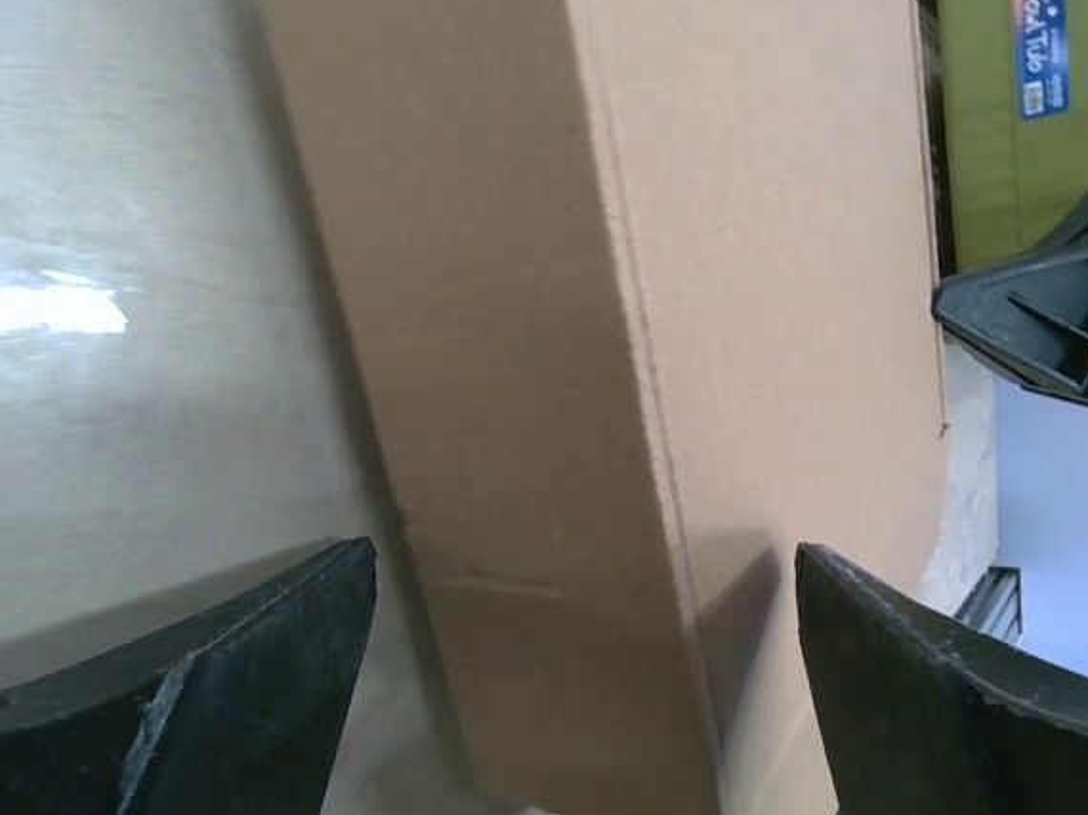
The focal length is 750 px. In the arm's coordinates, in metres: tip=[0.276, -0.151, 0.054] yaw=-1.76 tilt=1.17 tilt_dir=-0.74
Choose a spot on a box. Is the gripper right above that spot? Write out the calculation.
Box: at (621, 205)
Spot straight below the gripper: (581, 558)
Gap right in the picture ~ -0.028 m, ignoring height (the point only appears right of the landing spot because of the viewpoint)
Gap up in the picture ~ 0.057 m
Picture right, in the arm's axes = (cos(yaw), sin(yaw)) = (cos(-1.76), sin(-1.76)) = (-0.188, -0.982)
Picture up, in the arm's axes = (-sin(yaw), cos(yaw)) = (0.982, -0.188)
Move = gap right * picture right + gap up * picture up = -0.028 * (-0.188, -0.982) + 0.057 * (0.982, -0.188) = (0.061, 0.017) m
Goal = tip + move = (0.276, -0.151) + (0.061, 0.017) = (0.337, -0.134) m
Length of the move = sqrt(0.061**2 + 0.017**2) = 0.063 m
Lined up (within 0.02 m)? 0.063 >= 0.02, so no
